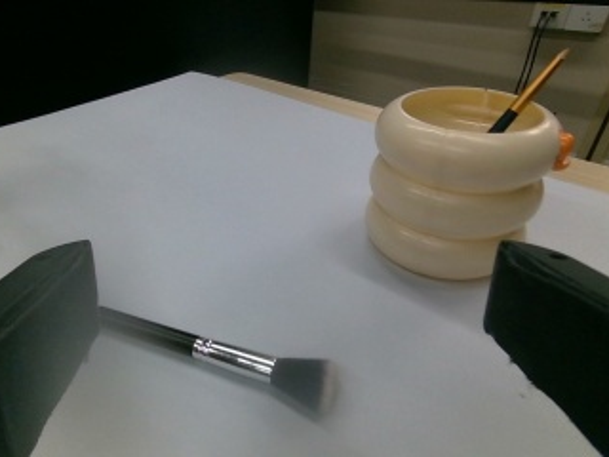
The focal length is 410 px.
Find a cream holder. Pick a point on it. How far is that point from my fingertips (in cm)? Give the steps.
Where the fingertips would meet: at (287, 251), depth ≈ 11.2 cm
Cream holder: at (455, 174), depth ≈ 21.9 cm
Forward = object depth − fingertip depth = 21.9 − 11.2 = 10.7 cm
Right of the fingertips ≈ 9.8 cm
Down from the fingertips ≈ -3.5 cm
Distance = √(forward² + right² + down²) = √(10.7² + 9.8² + (-3.5)²) = 14.9 cm
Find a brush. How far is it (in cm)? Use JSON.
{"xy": [301, 377], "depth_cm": 19.8}
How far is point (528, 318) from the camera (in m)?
0.077
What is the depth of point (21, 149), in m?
0.474
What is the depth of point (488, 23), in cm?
127.6
